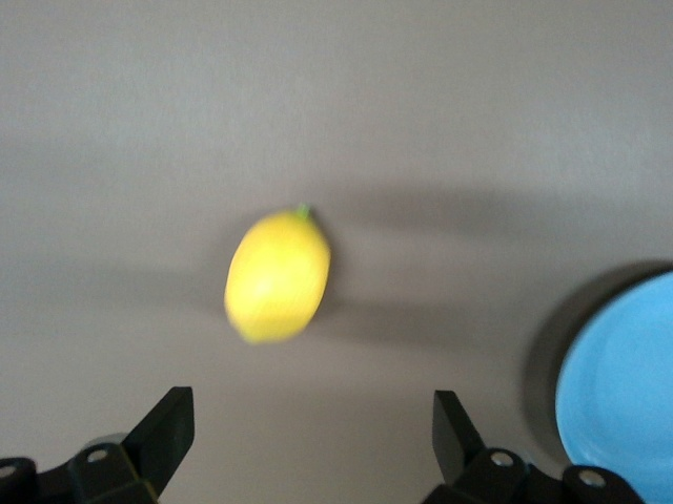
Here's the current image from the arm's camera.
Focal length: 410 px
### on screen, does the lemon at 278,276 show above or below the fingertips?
Above

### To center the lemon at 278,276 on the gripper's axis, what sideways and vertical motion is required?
2.6 cm to the left / 4.4 cm up

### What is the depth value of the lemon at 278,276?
Roughly 24.0 cm

